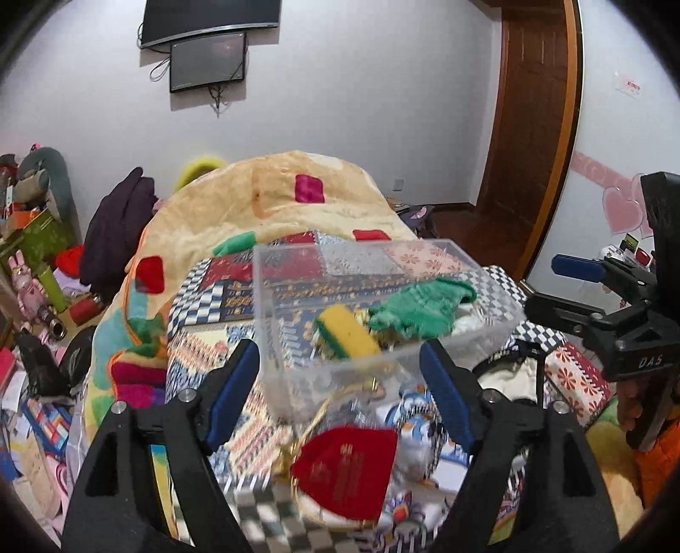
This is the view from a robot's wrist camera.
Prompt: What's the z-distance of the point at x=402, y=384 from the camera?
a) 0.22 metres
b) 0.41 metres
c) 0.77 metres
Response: a

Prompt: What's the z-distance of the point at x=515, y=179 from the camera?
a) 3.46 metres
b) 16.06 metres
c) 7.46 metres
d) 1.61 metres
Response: d

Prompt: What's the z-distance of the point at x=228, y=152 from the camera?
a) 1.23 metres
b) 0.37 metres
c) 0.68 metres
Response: a

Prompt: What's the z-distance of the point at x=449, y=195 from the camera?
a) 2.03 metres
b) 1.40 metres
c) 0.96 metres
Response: a

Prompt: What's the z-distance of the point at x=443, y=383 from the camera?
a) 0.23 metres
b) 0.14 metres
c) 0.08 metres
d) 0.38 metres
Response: c

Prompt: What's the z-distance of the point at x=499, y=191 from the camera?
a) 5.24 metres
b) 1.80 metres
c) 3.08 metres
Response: b

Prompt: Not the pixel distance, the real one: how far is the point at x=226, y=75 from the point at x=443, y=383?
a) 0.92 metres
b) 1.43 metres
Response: b

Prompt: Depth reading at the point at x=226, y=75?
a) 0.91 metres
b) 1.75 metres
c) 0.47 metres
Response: a

